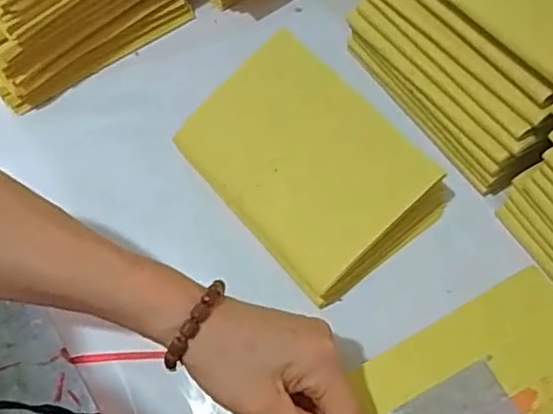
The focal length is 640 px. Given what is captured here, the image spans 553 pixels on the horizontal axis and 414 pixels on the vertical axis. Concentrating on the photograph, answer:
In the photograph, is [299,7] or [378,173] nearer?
[378,173]

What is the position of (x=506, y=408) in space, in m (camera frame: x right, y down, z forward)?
(0.133, 0.116, 0.367)

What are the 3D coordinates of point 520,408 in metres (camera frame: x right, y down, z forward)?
(0.140, 0.116, 0.367)

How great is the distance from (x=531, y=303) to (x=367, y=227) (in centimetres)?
11.0

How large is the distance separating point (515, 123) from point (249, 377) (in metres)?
0.223

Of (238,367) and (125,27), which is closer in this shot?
(238,367)

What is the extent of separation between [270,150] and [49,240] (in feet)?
0.561

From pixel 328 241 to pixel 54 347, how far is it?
1.082 m

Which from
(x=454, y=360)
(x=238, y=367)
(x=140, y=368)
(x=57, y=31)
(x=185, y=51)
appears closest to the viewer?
(x=238, y=367)

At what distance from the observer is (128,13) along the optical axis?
19.36 inches

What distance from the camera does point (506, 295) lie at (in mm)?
392

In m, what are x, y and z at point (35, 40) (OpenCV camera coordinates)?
(-0.170, -0.117, 0.451)

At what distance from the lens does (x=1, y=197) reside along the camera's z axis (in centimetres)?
31.5

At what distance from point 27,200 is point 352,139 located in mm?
211

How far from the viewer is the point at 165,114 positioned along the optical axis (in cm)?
49.6

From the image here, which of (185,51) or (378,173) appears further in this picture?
(185,51)

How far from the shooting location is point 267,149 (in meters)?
0.437

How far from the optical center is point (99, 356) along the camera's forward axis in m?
0.416

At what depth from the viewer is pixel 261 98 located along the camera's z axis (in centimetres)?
44.7

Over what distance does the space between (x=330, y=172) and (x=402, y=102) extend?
0.292 feet

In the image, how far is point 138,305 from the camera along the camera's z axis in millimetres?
317

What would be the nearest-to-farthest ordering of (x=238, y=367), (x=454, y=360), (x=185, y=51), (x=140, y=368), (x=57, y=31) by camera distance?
(x=238, y=367)
(x=454, y=360)
(x=140, y=368)
(x=57, y=31)
(x=185, y=51)

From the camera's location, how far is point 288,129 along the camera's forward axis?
43.8cm
